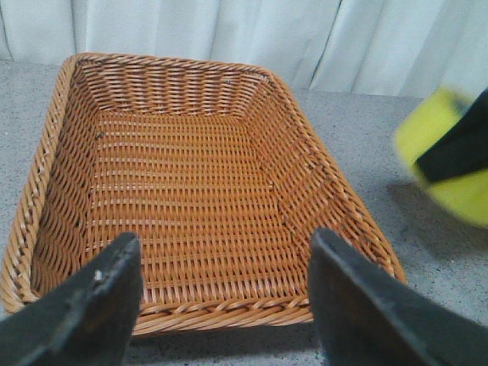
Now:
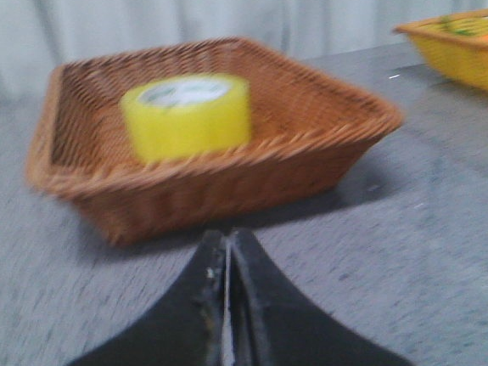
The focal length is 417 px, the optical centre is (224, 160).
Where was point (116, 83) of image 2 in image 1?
[130, 86]
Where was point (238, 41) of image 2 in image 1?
[267, 76]
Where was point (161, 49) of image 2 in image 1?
[187, 62]
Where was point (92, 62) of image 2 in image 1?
[110, 58]
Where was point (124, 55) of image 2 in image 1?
[146, 58]
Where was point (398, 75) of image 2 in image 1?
hidden
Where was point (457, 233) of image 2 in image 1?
out of view
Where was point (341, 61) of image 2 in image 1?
[364, 108]
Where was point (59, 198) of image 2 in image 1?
hidden
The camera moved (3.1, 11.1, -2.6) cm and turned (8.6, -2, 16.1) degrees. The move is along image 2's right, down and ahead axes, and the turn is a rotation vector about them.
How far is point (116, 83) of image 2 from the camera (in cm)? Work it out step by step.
In image 1: (130, 86)
Lens distortion: small
Corrected for the turn = (130, 86) rotated by (-8.6, 2, -16.1) degrees = (138, 175)
Shift in y = 175 - 83 = 92 px
Pixels from centre = 175 - 160 = 15 px
Depth = (focal length × move down - pixels from centre × move ahead) / shift = (417 × 11.1 - 15 × (-2.6)) / 92 = (4628.7 - (-39)) / 92 = 4667.7 / 92 = 50.7 cm
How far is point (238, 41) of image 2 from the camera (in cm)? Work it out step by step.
In image 1: (267, 76)
Lens distortion: small
Corrected for the turn = (267, 76) rotated by (-8.6, 2, -16.1) degrees = (265, 128)
Shift in y = 128 - 41 = 87 px
Pixels from centre = 128 - 160 = -32 px
Depth = (focal length × move down - pixels from centre × move ahead) / shift = (417 × 11.1 - (-32) × (-2.6)) / 87 = (4628.7 - 83.2) / 87 = 4545.5 / 87 = 52.2 cm
